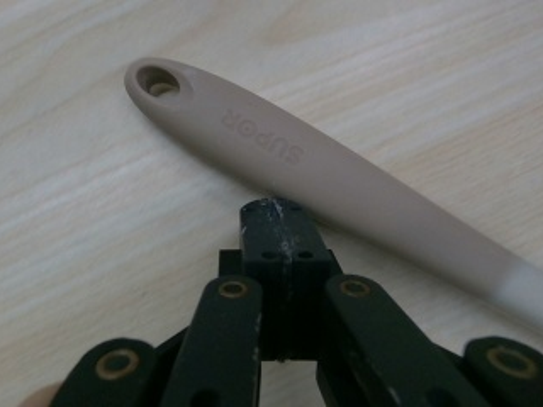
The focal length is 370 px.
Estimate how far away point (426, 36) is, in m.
0.12
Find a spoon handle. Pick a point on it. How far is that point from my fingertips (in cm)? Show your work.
Where the fingertips would meet: pixel (272, 228), depth ≈ 11.4 cm
Spoon handle: pixel (289, 160), depth ≈ 8.9 cm
Ahead = object depth - fingertip depth = 8.9 - 11.4 = -2.5 cm
Right of the fingertips ≈ 0.2 cm
Down from the fingertips ≈ -1.8 cm
Distance = √(ahead² + right² + down²) = √((-2.5)² + 0.2² + (-1.8)²) = 3.1 cm
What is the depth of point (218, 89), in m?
0.09
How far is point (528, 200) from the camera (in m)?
0.12
